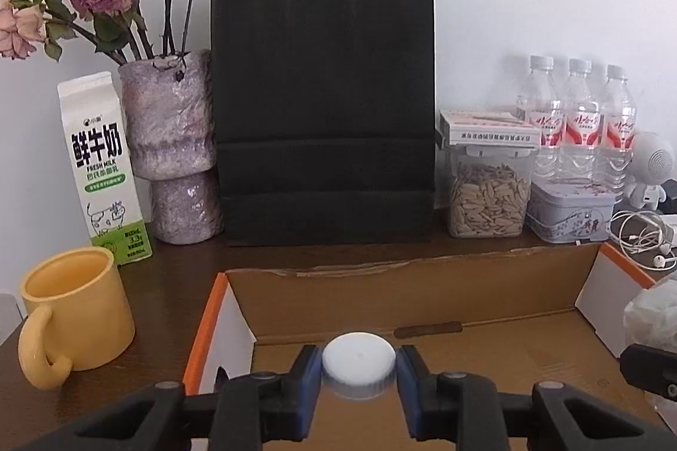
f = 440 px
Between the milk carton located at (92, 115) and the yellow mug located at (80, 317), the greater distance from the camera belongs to the milk carton.
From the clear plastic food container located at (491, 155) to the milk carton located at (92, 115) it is 45 cm.
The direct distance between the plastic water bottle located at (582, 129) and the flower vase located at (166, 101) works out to 53 cm.
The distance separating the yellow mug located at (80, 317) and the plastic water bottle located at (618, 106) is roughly 69 cm.
